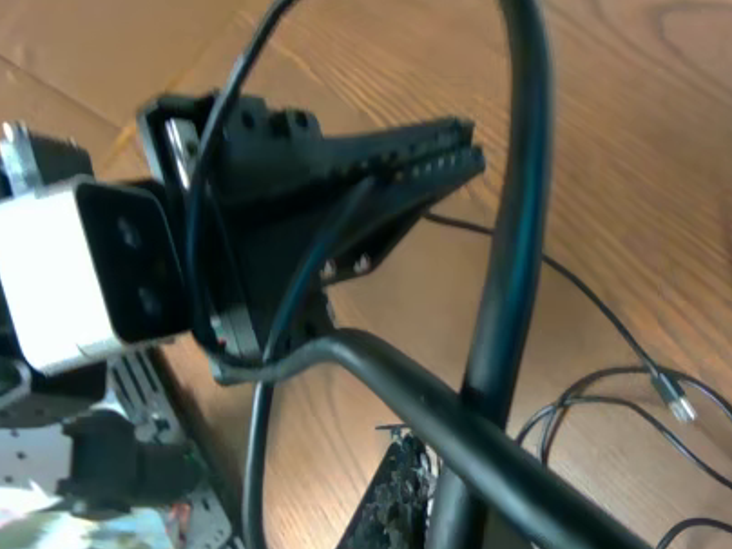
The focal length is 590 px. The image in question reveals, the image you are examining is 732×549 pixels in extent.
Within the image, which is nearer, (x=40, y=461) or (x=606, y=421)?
(x=606, y=421)

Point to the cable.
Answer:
(508, 225)

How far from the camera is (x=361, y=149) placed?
17.8 cm

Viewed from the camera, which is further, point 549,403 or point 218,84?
point 218,84

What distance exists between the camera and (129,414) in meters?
0.709

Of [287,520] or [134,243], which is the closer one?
[134,243]

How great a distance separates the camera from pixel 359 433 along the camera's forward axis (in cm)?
55.9

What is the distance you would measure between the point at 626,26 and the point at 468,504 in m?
0.603

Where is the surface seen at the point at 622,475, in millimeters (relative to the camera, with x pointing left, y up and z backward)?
(-192, -150, -421)

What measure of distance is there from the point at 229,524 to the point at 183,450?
9.9 cm

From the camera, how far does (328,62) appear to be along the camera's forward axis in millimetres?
774

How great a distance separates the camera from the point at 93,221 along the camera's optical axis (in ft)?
0.468

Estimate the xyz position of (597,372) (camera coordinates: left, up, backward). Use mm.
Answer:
(-185, -78, -455)

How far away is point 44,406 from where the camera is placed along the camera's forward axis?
0.286m

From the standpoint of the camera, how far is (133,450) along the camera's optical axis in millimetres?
567

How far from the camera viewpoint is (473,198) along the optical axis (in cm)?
57.7

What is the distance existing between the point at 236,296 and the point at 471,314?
1.228 feet

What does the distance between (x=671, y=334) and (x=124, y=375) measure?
61.9 cm
